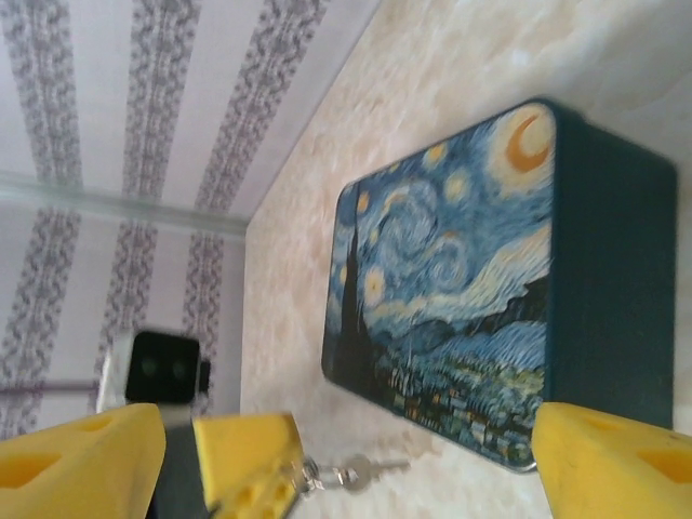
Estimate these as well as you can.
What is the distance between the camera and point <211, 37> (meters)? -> 0.523 m
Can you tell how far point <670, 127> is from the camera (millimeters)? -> 178 mm
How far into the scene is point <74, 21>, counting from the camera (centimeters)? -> 49.6 cm
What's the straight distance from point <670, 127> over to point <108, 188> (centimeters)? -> 86.2 cm
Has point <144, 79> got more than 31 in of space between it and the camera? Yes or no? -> no
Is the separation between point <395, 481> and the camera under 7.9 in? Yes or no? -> no
